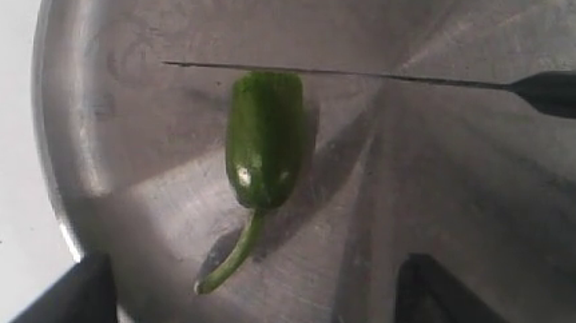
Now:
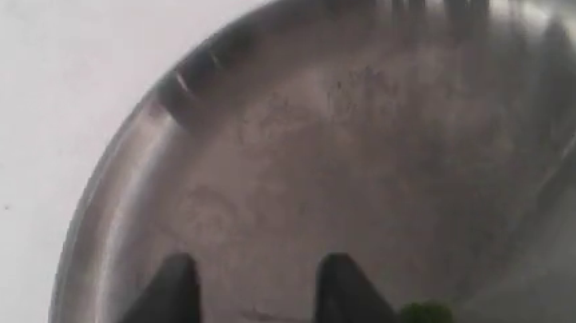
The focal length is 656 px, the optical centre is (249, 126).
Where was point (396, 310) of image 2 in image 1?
[342, 79]
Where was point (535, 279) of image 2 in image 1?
[464, 46]
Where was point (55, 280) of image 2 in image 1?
[30, 65]
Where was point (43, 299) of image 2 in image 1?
[20, 83]
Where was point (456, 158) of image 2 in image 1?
out of view
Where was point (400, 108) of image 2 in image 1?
out of view
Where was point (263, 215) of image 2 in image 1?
[222, 1]
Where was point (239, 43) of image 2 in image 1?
out of view
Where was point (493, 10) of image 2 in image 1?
out of view
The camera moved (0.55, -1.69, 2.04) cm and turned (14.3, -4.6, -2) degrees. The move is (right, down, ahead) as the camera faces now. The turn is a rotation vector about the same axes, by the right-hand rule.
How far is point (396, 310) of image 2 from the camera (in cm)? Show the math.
Match in image 1: (342, 79)
Lens distortion: small
Without the rotation = (342, 79) rotated by (-14.3, 4.6, 2) degrees = (397, 249)
Shift in y = 249 - 310 = -61 px
Pixels from centre = 249 - 126 = 123 px
Depth = (focal length × move down - pixels from centre × move ahead) / shift = (656 × (-1.69) - 123 × 2.04) / (-61) = (-1108.64 - 250.92) / (-61) = -1359.56 / (-61) = 22.3 cm
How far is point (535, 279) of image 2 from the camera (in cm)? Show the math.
Match in image 1: (464, 46)
Lens distortion: small
Without the rotation = (464, 46) rotated by (-14.3, 4.6, 2) degrees = (525, 220)
Shift in y = 220 - 279 = -59 px
Pixels from centre = 220 - 126 = 94 px
Depth = (focal length × move down - pixels from centre × move ahead) / shift = (656 × (-1.69) - 94 × 2.04) / (-59) = (-1108.64 - 191.76) / (-59) = -1300.4 / (-59) = 22.0 cm
